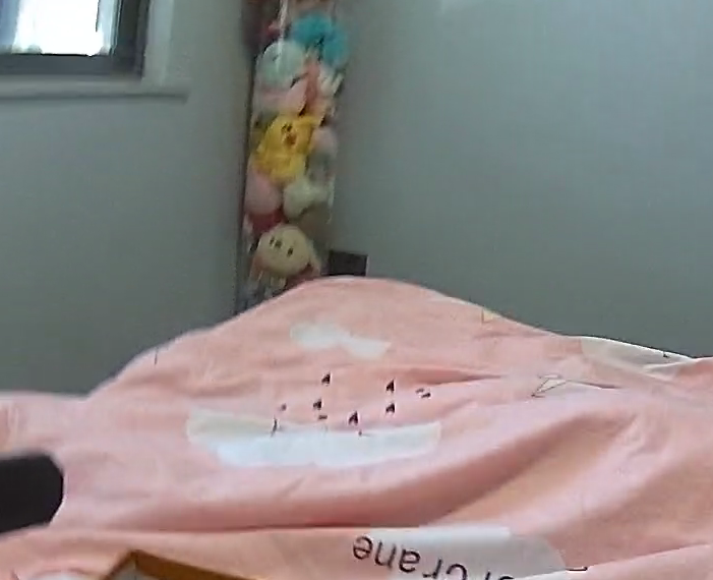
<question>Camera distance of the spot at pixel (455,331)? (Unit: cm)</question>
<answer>about 107.9cm</answer>
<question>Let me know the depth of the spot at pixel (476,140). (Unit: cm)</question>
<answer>about 213.2cm</answer>
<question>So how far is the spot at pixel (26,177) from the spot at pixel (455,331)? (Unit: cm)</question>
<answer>about 108.6cm</answer>
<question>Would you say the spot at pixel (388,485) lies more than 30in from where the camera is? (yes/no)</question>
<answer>no</answer>
